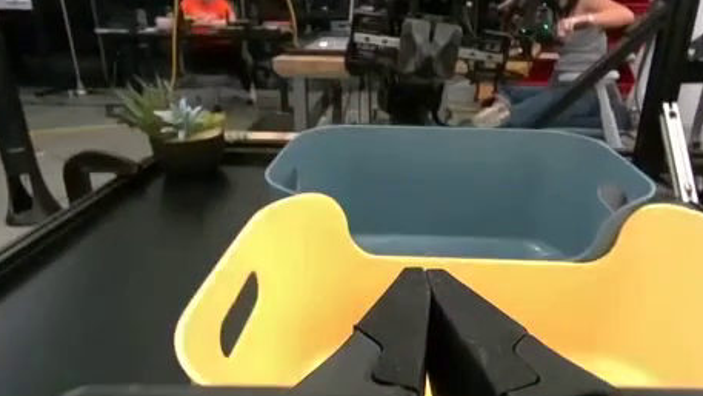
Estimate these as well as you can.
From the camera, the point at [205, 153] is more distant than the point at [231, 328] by 324 millimetres.
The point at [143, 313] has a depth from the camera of 387 millimetres.
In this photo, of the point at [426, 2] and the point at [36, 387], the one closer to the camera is the point at [36, 387].
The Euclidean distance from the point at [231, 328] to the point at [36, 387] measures 122 millimetres.
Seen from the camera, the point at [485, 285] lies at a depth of 303 millimetres.
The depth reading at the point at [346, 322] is 325 millimetres.
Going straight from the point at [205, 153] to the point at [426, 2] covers 350 millimetres.
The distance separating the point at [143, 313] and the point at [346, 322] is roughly 168 millimetres.
